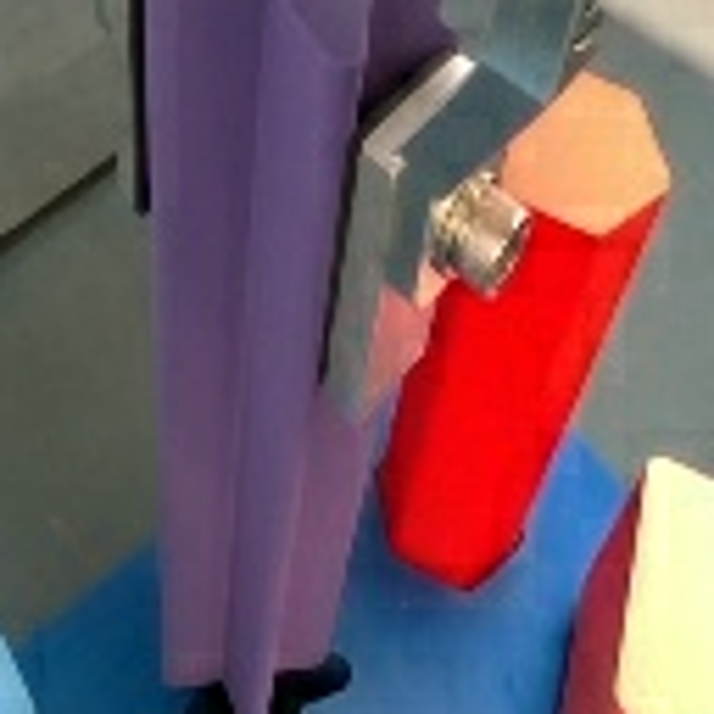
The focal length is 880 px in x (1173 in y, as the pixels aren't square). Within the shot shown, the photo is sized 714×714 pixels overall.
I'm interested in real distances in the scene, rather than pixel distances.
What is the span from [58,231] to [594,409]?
22.3cm

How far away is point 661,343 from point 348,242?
0.895 ft

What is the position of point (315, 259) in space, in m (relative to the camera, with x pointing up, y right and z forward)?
(0.011, -0.007, 0.137)

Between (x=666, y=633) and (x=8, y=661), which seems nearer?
(x=8, y=661)

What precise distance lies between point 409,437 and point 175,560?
0.223 ft

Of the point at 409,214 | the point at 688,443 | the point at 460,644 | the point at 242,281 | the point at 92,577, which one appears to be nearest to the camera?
the point at 409,214

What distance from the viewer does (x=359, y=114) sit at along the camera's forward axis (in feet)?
0.425

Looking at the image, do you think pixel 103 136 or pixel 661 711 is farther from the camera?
pixel 103 136

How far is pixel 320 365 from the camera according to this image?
0.152 metres

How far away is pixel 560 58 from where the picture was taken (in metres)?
0.101

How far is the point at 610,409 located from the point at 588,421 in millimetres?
11

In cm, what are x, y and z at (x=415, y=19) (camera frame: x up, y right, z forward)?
(3.6, 0.8, 12.9)

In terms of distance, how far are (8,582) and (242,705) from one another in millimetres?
119

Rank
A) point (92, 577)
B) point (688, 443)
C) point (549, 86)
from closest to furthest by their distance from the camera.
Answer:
point (549, 86), point (92, 577), point (688, 443)

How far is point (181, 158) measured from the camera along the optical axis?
13.9cm

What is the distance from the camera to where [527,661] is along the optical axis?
239mm

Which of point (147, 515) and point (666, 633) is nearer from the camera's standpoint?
point (666, 633)

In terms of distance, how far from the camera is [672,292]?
395mm

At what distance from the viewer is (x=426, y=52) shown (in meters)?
0.131

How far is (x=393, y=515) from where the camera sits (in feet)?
0.797

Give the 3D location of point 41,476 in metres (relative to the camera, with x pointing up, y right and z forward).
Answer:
(-0.032, -0.113, 0.300)

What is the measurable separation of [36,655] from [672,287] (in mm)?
290

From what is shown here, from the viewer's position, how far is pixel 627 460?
1.135ft
